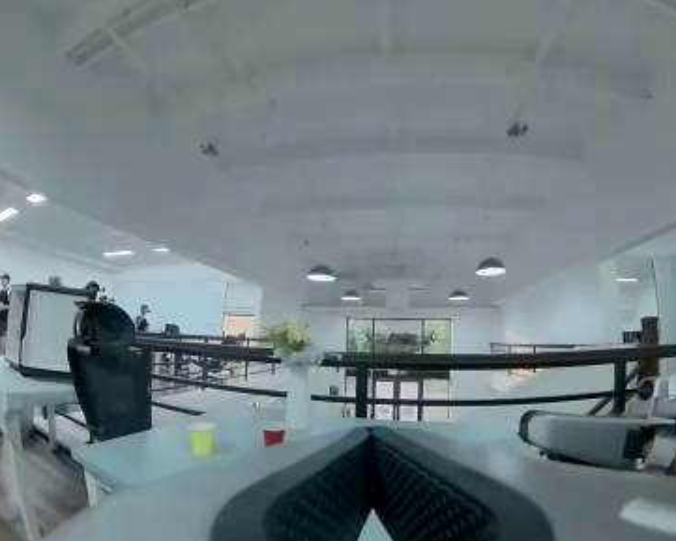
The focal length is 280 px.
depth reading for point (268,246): 5.77 m
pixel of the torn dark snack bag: not found
